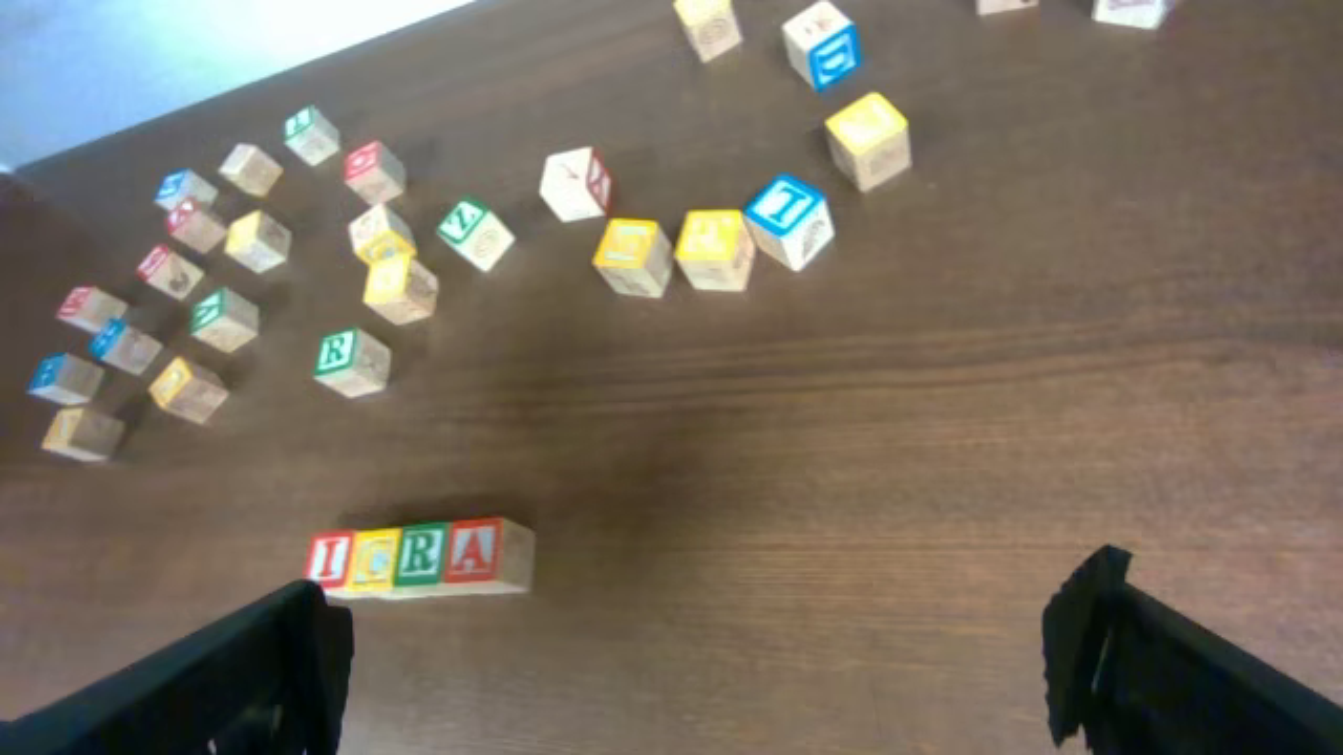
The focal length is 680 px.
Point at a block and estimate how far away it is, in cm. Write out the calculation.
Pixel: (790, 223)
Opposite edges: (762, 192), (820, 250)
Span in pixels = sqrt((820 - 762)^2 + (250 - 192)^2) = 82 px
True span: about 4.2 cm
Distance = focal length * true span / span in pixels = 680 * 4.2 / 82 = 34.8 cm
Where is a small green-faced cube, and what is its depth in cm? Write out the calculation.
Pixel: (473, 229)
Opposite edges: (452, 210), (498, 256)
Span in pixels = sqrt((498 - 452)^2 + (256 - 210)^2) = 65 px
True span: about 4.1 cm
Distance = focal length * true span / span in pixels = 680 * 4.1 / 65 = 42.9 cm
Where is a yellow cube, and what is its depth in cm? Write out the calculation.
Pixel: (869, 126)
Opposite edges: (851, 106), (892, 177)
Span in pixels = sqrt((892 - 851)^2 + (177 - 106)^2) = 82 px
True span: about 4.3 cm
Distance = focal length * true span / span in pixels = 680 * 4.3 / 82 = 35.7 cm
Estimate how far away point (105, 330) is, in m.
0.536
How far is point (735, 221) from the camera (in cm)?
35.0
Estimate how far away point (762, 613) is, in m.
0.292
